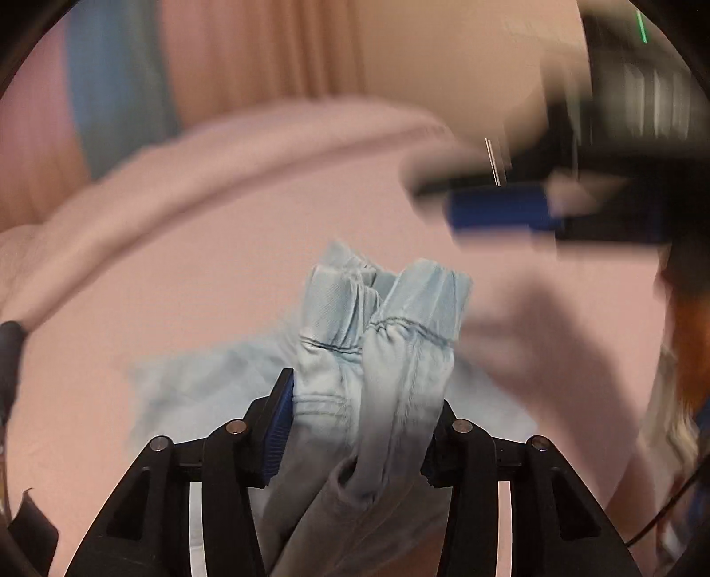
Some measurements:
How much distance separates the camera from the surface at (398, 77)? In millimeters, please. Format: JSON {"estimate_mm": 899}
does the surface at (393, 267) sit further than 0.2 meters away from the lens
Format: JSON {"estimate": true}
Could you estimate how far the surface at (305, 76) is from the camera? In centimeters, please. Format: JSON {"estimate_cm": 101.2}
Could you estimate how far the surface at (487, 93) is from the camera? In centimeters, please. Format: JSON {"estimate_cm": 64.6}
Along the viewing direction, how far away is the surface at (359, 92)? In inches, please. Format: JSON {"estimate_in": 45.5}
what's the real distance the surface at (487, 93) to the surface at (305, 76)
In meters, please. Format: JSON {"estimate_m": 0.901}
